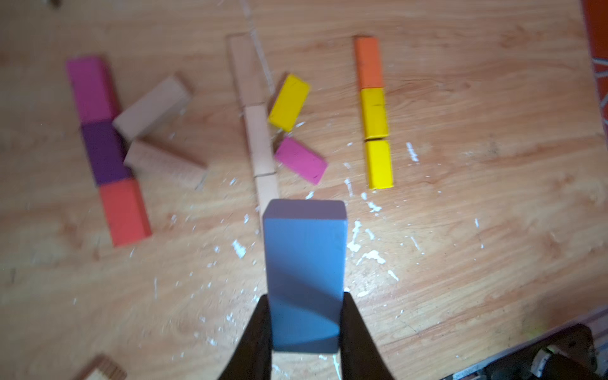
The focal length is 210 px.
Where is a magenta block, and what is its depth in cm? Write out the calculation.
Pixel: (296, 157)
Edge pixels: (279, 146), (322, 174)
Size in the image = sqrt((322 - 279)**2 + (174 - 146)**2) = 51 px
True size ~ 5.9 cm
Distance from the camera = focal length * true size / size in the image = 210 * 5.9 / 51 = 24.3 cm
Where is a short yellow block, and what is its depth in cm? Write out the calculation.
Pixel: (372, 95)
Edge pixels: (372, 88), (377, 138)
Size in the image = sqrt((377 - 372)**2 + (138 - 88)**2) = 50 px
True size ~ 6.0 cm
Distance from the camera = focal length * true size / size in the image = 210 * 6.0 / 50 = 25.2 cm
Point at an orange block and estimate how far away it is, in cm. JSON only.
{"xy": [121, 194], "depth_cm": 21.5}
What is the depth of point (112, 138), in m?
0.216
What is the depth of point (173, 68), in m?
0.241
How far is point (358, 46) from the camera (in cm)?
27.4
